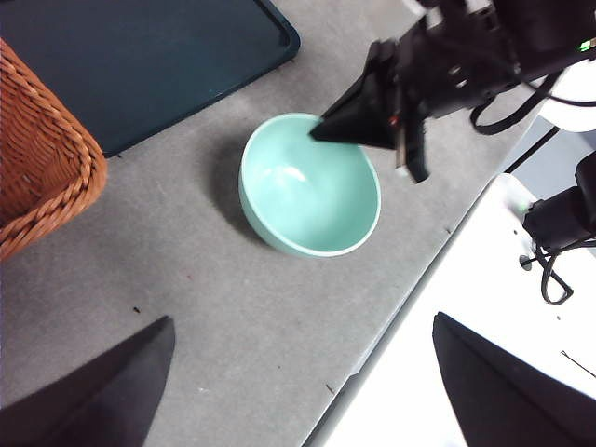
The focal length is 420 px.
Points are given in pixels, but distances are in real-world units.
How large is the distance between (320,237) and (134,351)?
10.90 inches

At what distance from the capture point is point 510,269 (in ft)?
1.563

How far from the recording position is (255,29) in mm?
444

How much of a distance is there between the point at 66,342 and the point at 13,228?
3.42 inches

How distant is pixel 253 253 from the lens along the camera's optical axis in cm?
35.3

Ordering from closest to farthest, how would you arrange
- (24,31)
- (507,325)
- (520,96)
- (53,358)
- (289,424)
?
(53,358) < (289,424) < (24,31) < (507,325) < (520,96)

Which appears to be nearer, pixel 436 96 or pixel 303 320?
pixel 436 96

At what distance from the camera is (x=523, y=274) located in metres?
0.483

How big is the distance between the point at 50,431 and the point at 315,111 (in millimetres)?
405

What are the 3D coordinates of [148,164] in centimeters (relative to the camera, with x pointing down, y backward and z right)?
(-4.8, -34.3, -12.6)

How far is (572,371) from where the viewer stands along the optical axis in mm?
459

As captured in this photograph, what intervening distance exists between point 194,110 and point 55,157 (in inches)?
5.27

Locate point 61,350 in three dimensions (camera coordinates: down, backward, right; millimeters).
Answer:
(81, -272, -155)

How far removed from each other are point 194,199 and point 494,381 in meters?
0.296

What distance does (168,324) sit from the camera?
0.118 m

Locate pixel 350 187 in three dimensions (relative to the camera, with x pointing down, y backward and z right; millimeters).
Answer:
(-33, -378, 41)

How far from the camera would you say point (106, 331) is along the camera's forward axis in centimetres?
28.6

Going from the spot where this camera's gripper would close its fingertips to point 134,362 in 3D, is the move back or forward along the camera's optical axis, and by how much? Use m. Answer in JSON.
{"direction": "back", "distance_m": 0.026}

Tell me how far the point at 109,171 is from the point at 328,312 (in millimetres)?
209

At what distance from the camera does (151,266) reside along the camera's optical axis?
314mm

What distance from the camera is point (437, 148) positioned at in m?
0.501

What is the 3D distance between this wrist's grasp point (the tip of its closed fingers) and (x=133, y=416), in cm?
5.0

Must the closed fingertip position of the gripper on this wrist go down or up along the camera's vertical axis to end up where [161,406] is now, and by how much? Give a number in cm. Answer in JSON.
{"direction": "down", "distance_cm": 9.2}

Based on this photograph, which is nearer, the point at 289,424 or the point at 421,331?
the point at 289,424

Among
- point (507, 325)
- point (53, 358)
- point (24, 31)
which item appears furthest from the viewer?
point (507, 325)

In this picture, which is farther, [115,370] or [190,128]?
[190,128]

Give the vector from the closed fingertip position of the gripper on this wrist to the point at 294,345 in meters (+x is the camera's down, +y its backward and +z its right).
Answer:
(0.067, -0.216, -0.009)
